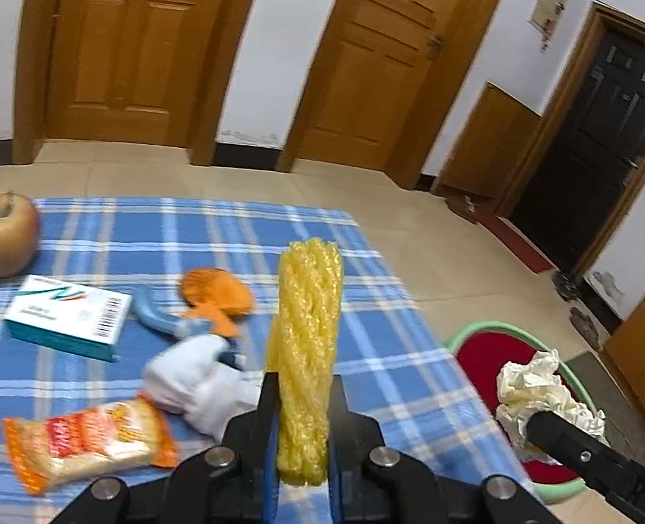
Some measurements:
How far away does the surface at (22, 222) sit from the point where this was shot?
Roughly 222 mm
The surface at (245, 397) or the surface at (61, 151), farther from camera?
The surface at (61, 151)
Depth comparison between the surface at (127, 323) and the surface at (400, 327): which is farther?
The surface at (400, 327)
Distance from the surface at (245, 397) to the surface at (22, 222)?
Roughly 220 mm
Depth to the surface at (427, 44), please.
Roughly 1973 mm
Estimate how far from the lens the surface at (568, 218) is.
Roughly 2352 mm
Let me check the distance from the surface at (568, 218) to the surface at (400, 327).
Roughly 2690 mm
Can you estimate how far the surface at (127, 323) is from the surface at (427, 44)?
Roughly 2356 mm
